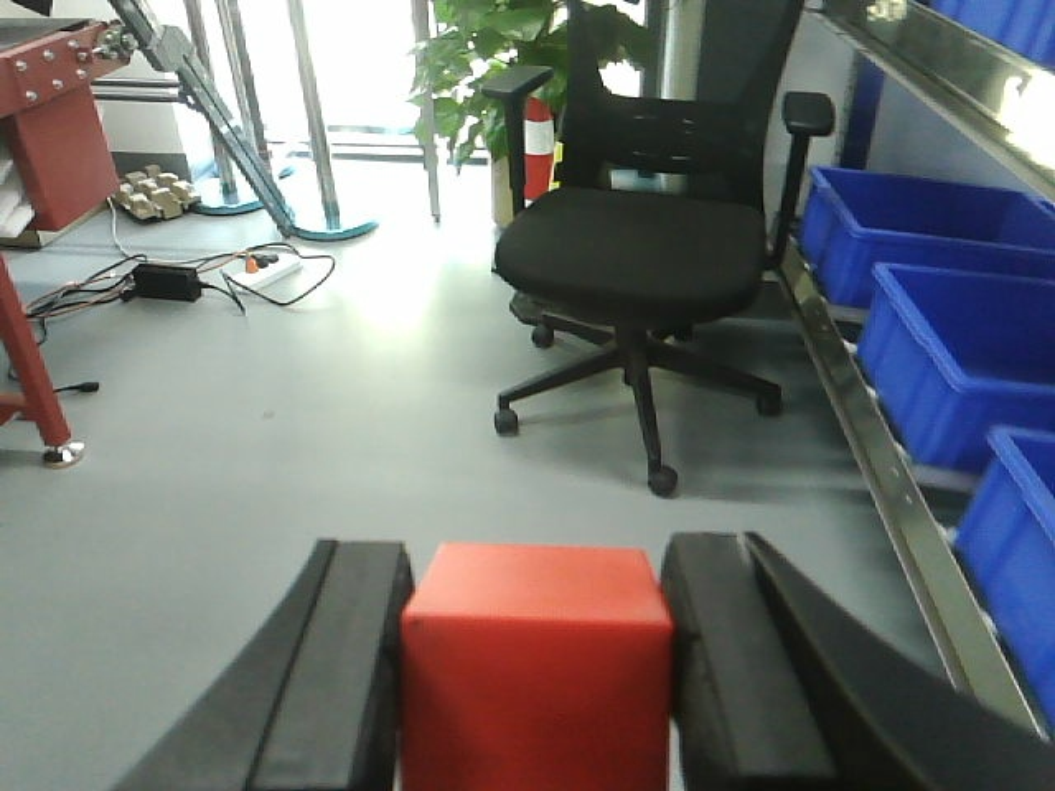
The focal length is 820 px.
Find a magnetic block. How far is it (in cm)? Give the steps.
Position in the image: (538, 669)
Endpoints: (403, 666), (671, 666)
Size in the image = 671 − 403 = 268 px
Physical size ≈ 3.1 cm
Depth = focal length × physical size / size in the image = 820 × 3.1 / 268 = 9.5 cm
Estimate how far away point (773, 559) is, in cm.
10.4
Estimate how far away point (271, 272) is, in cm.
242.3
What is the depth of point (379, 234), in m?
2.736
